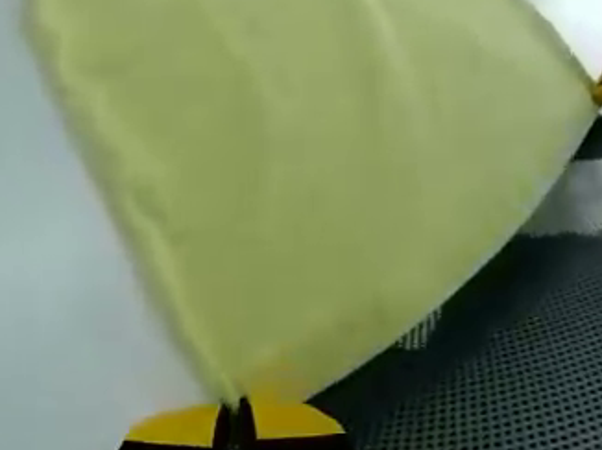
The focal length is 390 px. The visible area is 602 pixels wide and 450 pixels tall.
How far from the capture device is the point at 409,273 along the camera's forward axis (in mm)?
158

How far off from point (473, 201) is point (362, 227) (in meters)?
0.067

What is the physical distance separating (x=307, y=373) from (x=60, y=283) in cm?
9.2

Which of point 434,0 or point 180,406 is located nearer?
point 180,406

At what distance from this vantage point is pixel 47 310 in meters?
0.109

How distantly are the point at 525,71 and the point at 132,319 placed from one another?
0.915ft

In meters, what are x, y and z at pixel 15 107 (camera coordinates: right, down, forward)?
(-0.110, -0.048, 0.120)

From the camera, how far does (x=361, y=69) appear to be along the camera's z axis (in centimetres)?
17.3

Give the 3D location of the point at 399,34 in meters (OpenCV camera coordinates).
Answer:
(0.057, -0.101, 0.190)

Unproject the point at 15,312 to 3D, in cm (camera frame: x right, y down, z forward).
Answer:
(-9.5, 3.1, 10.5)

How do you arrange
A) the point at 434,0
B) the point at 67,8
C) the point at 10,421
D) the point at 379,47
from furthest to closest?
the point at 434,0 > the point at 379,47 > the point at 67,8 > the point at 10,421

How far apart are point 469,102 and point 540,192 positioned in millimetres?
69

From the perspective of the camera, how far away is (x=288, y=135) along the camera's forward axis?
0.152 metres

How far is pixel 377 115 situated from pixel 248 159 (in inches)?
2.56

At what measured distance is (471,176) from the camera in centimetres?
18.3

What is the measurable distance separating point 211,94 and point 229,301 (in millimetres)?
80

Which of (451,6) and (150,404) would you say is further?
(451,6)

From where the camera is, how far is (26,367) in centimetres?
10.2

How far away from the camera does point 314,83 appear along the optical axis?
0.162m

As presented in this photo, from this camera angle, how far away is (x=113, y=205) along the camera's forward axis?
0.125 meters

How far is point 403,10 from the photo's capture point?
197 millimetres

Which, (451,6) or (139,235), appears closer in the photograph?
(139,235)

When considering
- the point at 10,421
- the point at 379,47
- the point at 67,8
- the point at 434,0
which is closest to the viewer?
the point at 10,421
